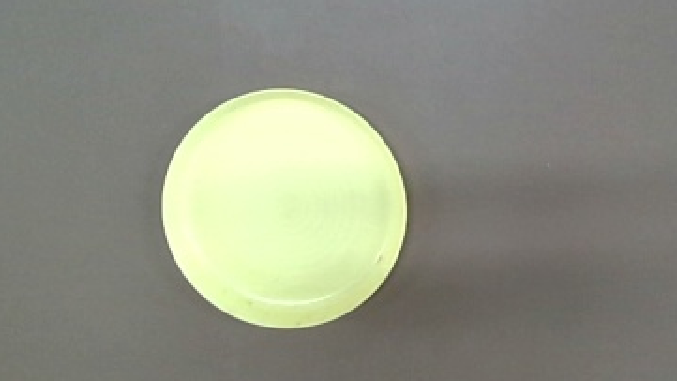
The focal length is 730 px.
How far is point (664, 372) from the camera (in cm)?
58.6
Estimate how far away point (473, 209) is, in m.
0.569
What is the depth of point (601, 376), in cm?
58.7
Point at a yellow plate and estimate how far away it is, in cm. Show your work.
Pixel: (284, 207)
Edge pixels: (164, 209), (406, 209)
Size in pixels = 406 - 164 = 242 px
Real size ≈ 18.7 cm
Depth = focal length · real size / size in pixels = 730 · 18.7 / 242 = 56.4 cm
